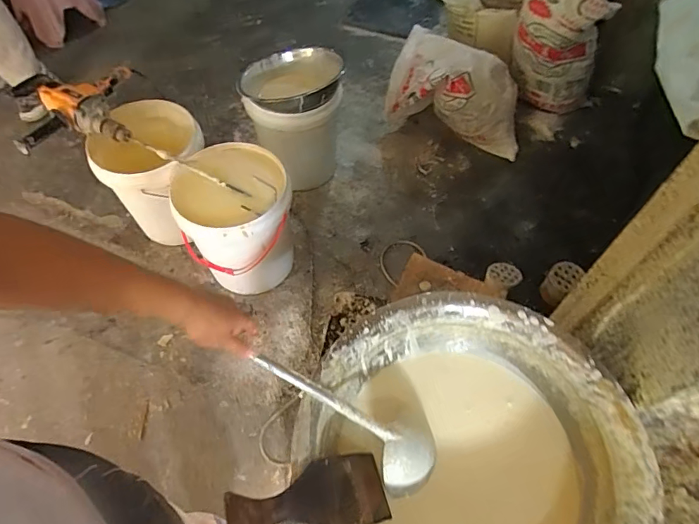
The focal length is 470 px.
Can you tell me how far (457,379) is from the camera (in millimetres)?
710

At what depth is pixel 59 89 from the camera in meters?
1.207

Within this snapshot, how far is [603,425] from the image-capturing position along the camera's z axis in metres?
0.603

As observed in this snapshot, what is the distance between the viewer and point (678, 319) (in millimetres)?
554

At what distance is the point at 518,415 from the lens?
0.678 meters

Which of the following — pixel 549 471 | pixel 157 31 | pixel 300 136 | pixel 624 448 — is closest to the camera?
pixel 624 448

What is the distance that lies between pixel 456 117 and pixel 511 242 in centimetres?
48.0

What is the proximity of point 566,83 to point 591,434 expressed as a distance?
1.406 meters

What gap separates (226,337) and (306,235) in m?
1.006

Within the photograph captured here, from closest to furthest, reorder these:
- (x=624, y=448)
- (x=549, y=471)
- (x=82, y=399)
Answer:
(x=624, y=448) < (x=549, y=471) < (x=82, y=399)

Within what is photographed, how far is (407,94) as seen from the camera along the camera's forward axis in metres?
1.642

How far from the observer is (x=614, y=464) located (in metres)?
0.579

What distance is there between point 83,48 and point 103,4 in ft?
0.821

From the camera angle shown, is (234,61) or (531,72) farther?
(234,61)

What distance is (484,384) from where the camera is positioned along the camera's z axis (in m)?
0.702

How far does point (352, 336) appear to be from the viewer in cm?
63.7

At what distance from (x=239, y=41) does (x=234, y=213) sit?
4.041 feet

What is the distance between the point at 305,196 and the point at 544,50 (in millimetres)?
950

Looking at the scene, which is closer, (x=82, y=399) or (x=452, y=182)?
(x=82, y=399)

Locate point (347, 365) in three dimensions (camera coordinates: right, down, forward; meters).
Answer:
(-0.002, 0.139, 0.626)

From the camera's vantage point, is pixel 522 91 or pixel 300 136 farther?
pixel 522 91

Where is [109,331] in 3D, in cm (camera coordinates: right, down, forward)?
(-68.9, 19.9, 134.0)

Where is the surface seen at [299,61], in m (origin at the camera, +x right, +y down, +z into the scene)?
(-0.153, -0.619, 1.442)
